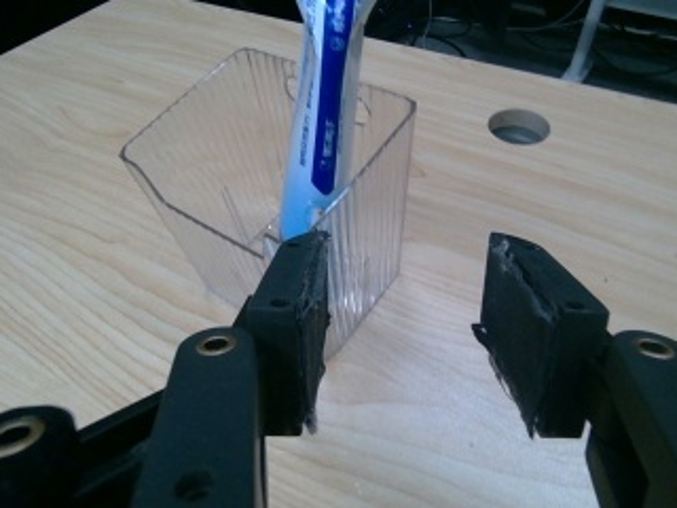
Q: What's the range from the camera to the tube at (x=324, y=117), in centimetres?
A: 18.4
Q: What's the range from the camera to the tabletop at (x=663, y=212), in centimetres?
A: 29.4
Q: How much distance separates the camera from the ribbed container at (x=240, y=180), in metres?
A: 0.275
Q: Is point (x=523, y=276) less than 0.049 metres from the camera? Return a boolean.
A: false
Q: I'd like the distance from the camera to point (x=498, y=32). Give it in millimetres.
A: 1604
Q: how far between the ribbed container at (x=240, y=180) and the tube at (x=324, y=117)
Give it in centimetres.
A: 10.6
